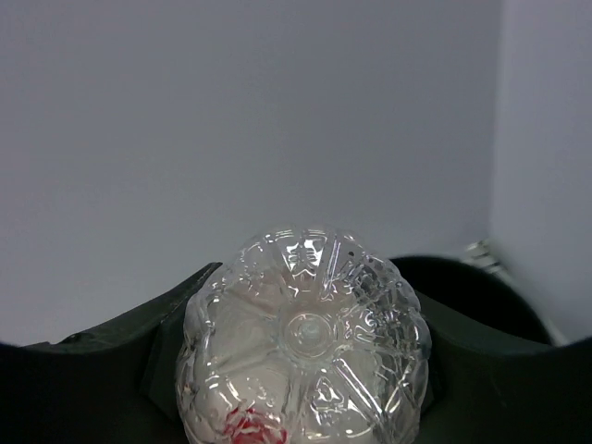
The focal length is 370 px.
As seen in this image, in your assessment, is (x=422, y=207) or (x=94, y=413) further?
(x=422, y=207)

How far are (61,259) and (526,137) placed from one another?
0.744 metres

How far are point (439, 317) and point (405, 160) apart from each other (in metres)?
0.537

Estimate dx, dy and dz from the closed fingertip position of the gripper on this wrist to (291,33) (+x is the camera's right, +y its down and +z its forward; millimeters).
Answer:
(-1, -255, 305)

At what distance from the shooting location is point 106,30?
41.9 centimetres

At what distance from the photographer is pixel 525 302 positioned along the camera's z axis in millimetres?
329

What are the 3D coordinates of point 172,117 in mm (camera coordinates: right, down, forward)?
(-161, -139, 488)

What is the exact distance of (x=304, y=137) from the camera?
53.8 centimetres

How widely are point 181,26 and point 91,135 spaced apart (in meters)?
0.189

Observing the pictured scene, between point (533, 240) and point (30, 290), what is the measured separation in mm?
843

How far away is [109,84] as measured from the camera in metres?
0.452

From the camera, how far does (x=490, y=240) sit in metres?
0.719

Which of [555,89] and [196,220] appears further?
[196,220]

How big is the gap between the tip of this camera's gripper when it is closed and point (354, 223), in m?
0.512

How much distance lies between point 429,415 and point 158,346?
2.49 inches

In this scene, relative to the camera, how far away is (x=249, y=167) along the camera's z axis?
0.551 metres

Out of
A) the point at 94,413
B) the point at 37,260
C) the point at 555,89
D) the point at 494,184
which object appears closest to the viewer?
the point at 94,413

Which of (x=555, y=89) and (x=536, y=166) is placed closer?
(x=555, y=89)

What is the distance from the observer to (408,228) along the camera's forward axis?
678 millimetres

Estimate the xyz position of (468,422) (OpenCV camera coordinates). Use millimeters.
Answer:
(31, 36, 64)

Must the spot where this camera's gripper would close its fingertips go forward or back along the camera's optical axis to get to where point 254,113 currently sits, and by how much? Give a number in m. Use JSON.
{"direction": "forward", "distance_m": 0.355}

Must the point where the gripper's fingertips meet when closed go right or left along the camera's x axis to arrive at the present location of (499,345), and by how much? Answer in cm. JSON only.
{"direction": "right", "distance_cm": 3.8}

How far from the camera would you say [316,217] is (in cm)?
62.8

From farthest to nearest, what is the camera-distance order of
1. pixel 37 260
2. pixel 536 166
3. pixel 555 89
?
pixel 37 260 → pixel 536 166 → pixel 555 89

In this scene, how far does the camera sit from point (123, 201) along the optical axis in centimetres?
54.8

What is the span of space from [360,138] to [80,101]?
1.259 ft

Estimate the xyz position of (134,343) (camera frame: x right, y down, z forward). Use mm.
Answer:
(-31, 24, 72)
